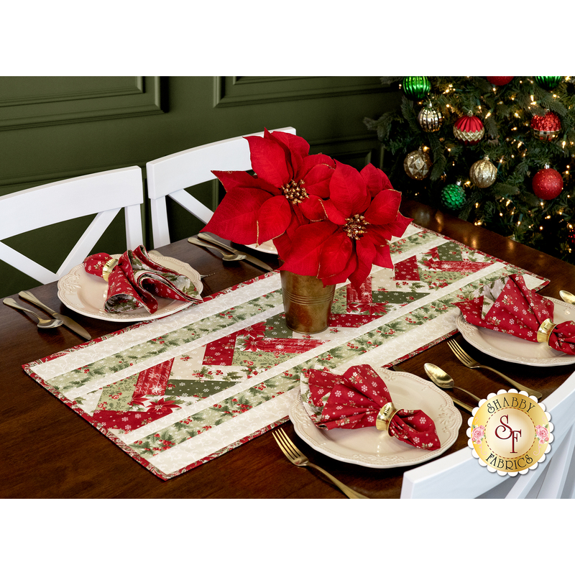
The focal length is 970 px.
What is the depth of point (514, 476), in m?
1.339
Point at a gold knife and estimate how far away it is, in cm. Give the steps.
Location: (451, 397)
Opposite edges: (392, 366), (472, 410)
Apparent size = √((472 - 392)² + (410 - 366)²) = 91 px
Physical size ≈ 15.3 cm
Depth = focal length · physical size / apparent size = 970 · 15.3 / 91 = 163.1 cm
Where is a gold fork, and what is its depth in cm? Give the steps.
Location: (306, 463)
Opposite edges: (272, 433), (369, 498)
Apparent size = √((369 - 272)² + (498 - 433)²) = 117 px
Physical size ≈ 18.3 cm
Depth = focal length · physical size / apparent size = 970 · 18.3 / 117 = 151.7 cm
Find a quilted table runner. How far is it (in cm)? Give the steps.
Location: (256, 353)
Opposite edges: (80, 415), (533, 274)
Apparent size = √((533 - 80)² + (415 - 274)²) = 474 px
Physical size ≈ 86.2 cm
Depth = focal length · physical size / apparent size = 970 · 86.2 / 474 = 176.4 cm
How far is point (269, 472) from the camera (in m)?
1.489
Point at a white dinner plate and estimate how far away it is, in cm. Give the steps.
Location: (380, 441)
Opposite edges: (307, 443), (458, 411)
Apparent size = √((458 - 307)² + (443 - 411)²) = 154 px
Physical size ≈ 24.6 cm
Depth = focal length · physical size / apparent size = 970 · 24.6 / 154 = 154.9 cm
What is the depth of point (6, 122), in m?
2.671
